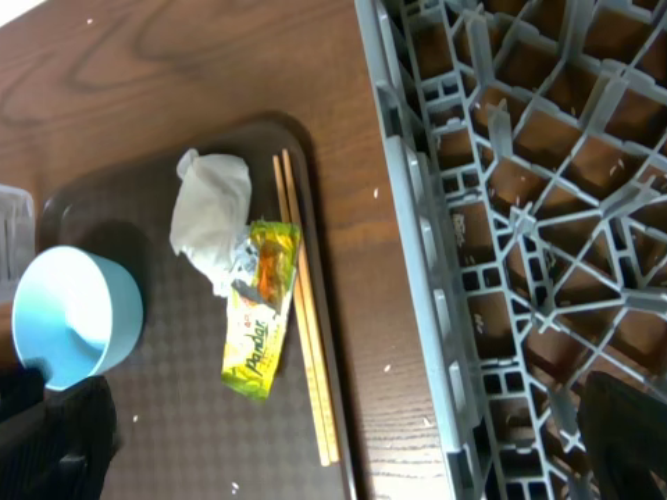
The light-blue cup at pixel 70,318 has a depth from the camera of 17.2 inches.
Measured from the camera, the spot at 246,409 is 14.3 inches away.
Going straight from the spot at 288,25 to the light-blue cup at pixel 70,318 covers 13.3 inches.
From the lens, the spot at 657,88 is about 10.0 inches away.
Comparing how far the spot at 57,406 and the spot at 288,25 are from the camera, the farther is the spot at 288,25.
